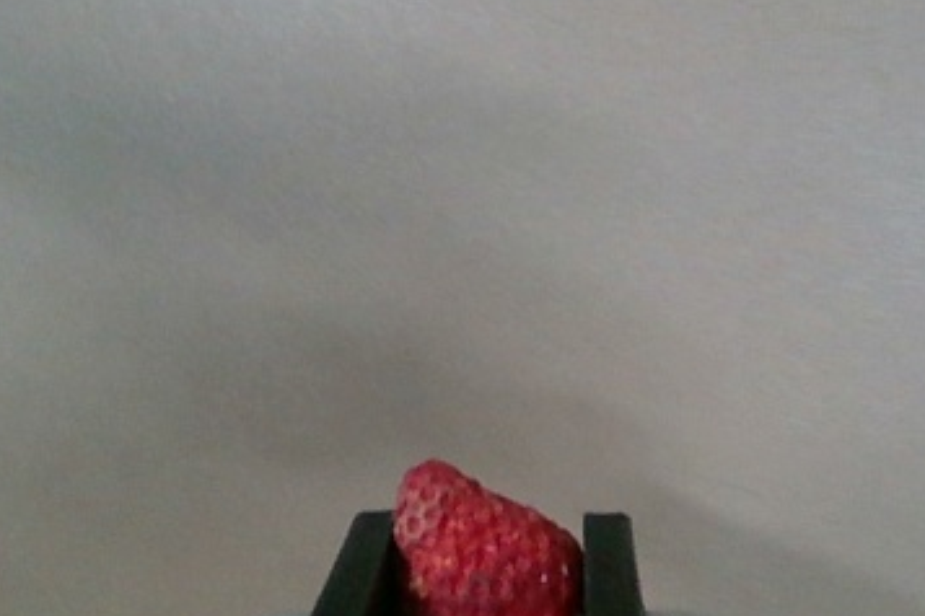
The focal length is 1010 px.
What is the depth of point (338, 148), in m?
0.233
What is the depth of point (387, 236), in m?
0.231
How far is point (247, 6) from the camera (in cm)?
23.6
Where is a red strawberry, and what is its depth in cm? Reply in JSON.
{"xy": [491, 586], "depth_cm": 13.0}
